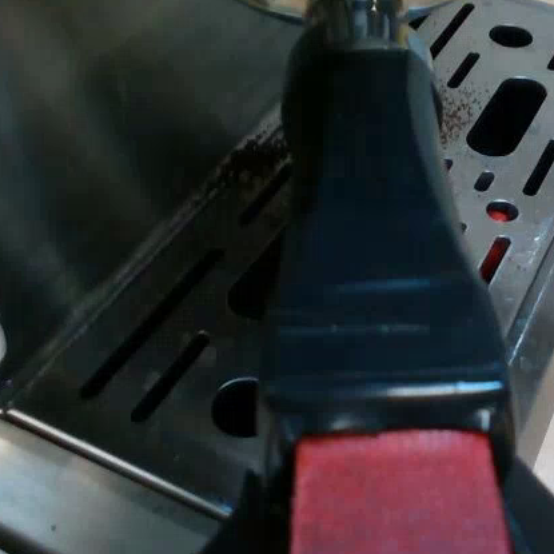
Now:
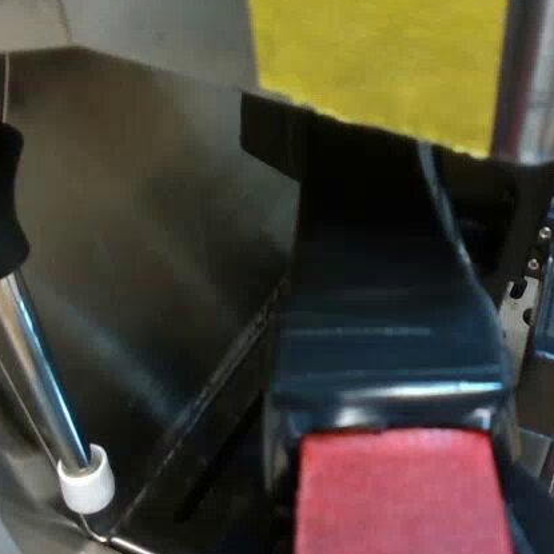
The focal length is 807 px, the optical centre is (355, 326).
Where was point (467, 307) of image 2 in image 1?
moved
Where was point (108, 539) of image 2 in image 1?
[4, 412]
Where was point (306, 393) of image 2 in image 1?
moved
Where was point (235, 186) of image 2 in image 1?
[162, 24]
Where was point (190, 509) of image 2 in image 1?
[100, 384]
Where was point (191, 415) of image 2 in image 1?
[110, 290]
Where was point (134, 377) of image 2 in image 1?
[34, 228]
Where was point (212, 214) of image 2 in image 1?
[133, 51]
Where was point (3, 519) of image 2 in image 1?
out of view
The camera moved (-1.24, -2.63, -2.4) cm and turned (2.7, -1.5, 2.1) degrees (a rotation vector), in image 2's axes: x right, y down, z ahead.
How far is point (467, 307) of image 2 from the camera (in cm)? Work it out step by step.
Same point in image 1: it moved, so can't triangulate
Depth by eye ≈ 8.4 cm
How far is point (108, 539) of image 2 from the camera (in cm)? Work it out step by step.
Same point in image 1: (4, 412)
Lens distortion: small
With the camera's turn undone = (4, 412) rotated by (-2.7, 1.5, -2.1) degrees = (31, 462)
Parallax in x = 31 − 108 = -77 px
Pixels from centre = 31 − 355 = -324 px
Depth = (focal length × move right − pixels from centre × move ahead) / parallax = (807 × (-1.24) − (-324) × (-2.4)) / (-77) = (-1000.68 − 777.6) / (-77) = -1778.28 / (-77) = 23.1 cm
